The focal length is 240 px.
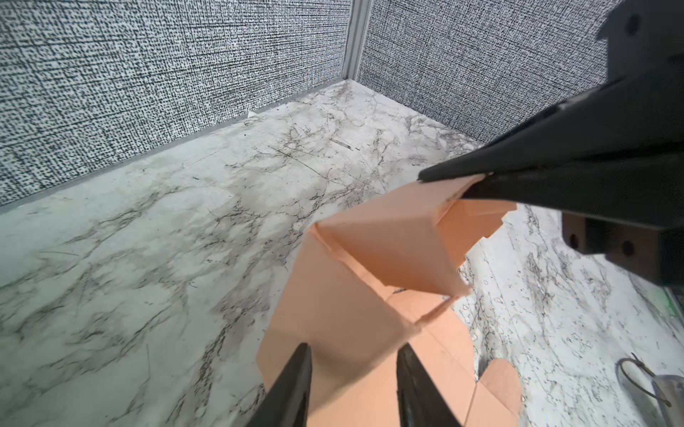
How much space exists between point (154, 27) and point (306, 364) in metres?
0.40

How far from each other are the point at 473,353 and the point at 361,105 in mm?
495

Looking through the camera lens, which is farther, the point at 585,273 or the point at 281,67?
the point at 281,67

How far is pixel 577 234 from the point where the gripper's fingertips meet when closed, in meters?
0.13

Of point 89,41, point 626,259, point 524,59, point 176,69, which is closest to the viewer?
point 626,259

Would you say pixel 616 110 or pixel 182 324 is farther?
pixel 182 324

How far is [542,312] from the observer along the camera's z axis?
28.5cm

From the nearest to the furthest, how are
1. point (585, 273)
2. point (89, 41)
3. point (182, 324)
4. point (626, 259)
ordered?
point (626, 259) < point (182, 324) < point (89, 41) < point (585, 273)

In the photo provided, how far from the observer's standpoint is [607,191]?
77 mm

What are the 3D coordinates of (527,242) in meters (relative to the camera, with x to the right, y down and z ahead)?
(0.267, 0.034, 0.366)

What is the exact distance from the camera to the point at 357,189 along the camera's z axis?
35.1 cm

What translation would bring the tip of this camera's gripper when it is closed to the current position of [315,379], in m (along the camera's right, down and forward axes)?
(-0.014, 0.008, 0.000)

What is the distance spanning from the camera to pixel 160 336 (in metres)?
0.18

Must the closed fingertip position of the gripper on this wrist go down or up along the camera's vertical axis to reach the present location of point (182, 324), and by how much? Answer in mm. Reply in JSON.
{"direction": "down", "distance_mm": 28}

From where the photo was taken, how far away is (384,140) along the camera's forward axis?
0.47m

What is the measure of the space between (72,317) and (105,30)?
0.27 meters

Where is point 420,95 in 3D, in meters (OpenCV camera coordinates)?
(0.187, -0.315, 0.651)

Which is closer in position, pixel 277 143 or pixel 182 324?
pixel 182 324

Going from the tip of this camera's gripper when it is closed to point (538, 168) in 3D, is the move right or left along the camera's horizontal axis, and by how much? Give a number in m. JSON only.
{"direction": "right", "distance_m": 0.068}

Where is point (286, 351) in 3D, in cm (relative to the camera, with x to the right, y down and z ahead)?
(-2.9, 5.4, 10.5)

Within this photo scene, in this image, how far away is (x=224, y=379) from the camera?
175 millimetres

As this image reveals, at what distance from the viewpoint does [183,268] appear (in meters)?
0.22

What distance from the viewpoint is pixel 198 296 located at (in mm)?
207

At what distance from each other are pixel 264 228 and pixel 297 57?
0.41 meters

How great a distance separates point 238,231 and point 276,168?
0.376 ft

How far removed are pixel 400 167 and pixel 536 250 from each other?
237 mm

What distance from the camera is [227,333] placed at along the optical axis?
0.19 meters
